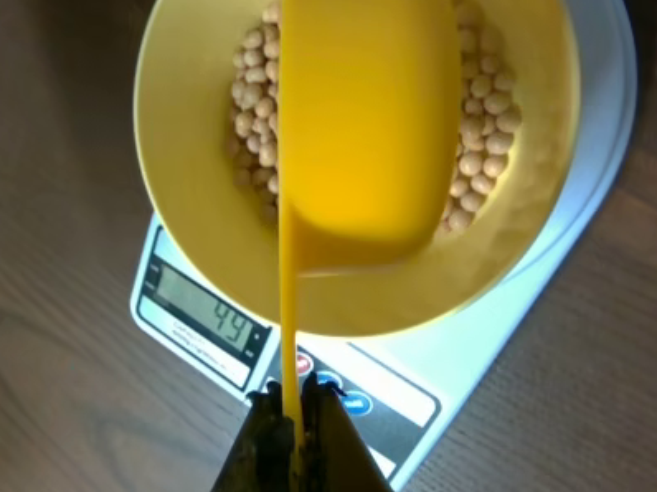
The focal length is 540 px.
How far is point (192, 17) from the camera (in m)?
0.158
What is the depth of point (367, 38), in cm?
8.7
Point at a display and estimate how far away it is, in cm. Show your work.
Pixel: (207, 309)
Edges: (161, 278), (248, 338)
Apparent span = sqrt((248 - 161)^2 + (338 - 278)^2) = 106 px
Real span ≈ 5.1 cm
Distance from the camera = focal length * real span / apparent span = 540 * 5.1 / 106 = 26.0 cm
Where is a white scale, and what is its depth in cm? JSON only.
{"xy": [408, 375], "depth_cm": 20.5}
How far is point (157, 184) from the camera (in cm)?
16.5
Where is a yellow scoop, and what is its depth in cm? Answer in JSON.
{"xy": [372, 65], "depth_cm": 8.7}
